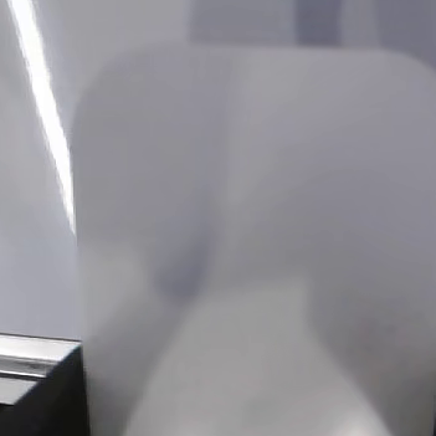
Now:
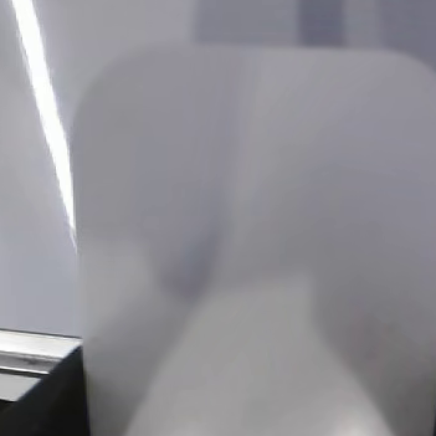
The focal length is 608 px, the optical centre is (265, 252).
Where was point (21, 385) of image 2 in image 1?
[21, 389]
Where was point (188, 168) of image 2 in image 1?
[187, 167]
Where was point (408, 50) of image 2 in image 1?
[404, 49]
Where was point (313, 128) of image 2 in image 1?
[311, 126]
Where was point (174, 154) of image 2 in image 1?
[173, 153]
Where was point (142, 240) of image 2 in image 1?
[142, 239]
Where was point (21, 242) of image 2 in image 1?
[22, 246]
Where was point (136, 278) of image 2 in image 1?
[136, 277]
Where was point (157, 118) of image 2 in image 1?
[155, 118]
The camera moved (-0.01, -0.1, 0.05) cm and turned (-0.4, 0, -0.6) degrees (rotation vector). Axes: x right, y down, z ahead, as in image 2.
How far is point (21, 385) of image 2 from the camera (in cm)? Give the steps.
In image 1: (21, 389)
Lens distortion: small
With the camera's turn undone = (21, 389) rotated by (0.4, 0, 0.6) degrees = (20, 382)
Parallax in y = 382 - 385 = -3 px, too small to triangulate
Depth by eye ≈ 22.6 cm
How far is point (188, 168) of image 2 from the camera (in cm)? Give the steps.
In image 1: (187, 167)
Lens distortion: small
With the camera's turn undone = (187, 167) rotated by (0.4, 0, 0.6) degrees = (188, 162)
Parallax in y = 162 - 168 = -6 px, too small to triangulate
Depth by eye ≈ 8.9 cm
